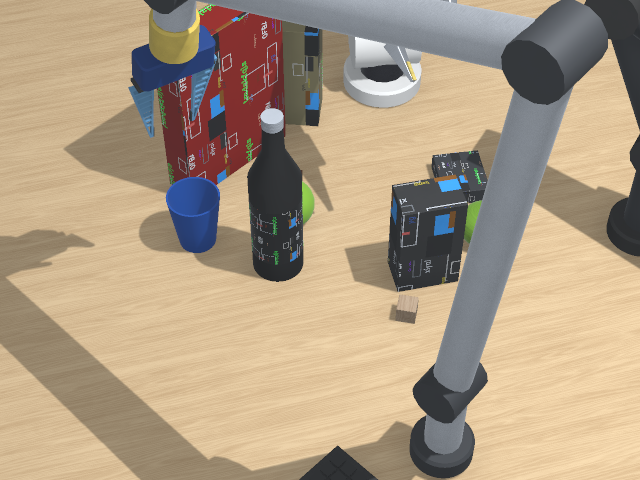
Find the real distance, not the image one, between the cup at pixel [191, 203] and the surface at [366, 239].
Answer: 27 cm.
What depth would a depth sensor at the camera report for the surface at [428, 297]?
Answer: 181 cm.
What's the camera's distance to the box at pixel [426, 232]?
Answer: 173 cm.
